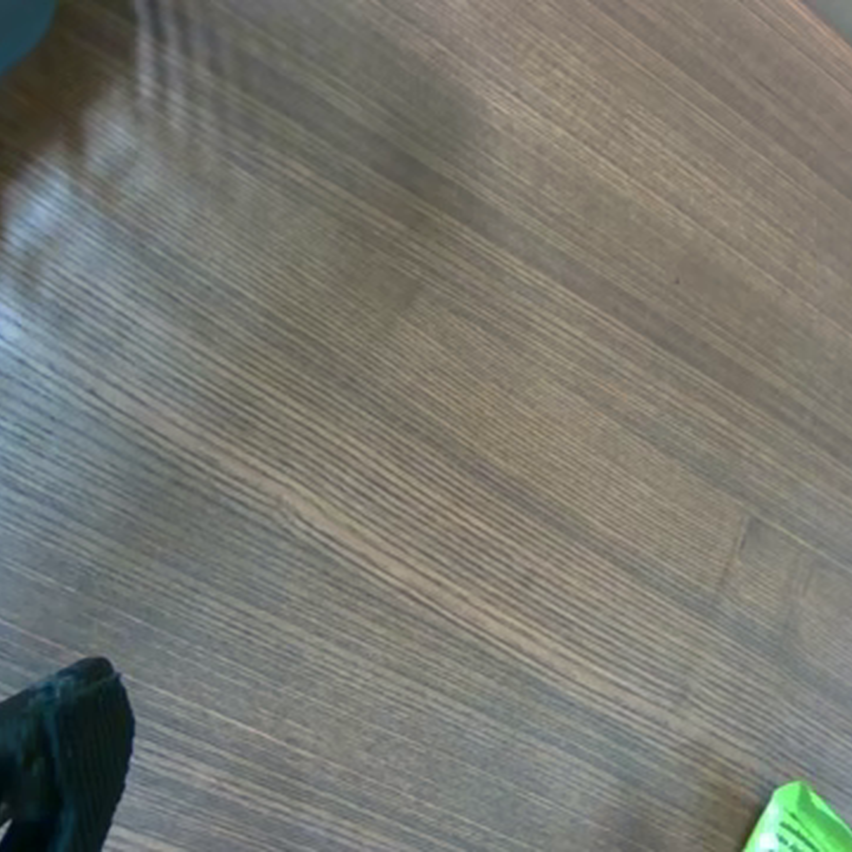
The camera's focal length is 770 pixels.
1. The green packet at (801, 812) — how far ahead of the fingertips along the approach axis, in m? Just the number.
0.114
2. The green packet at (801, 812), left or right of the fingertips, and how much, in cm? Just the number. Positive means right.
10.3
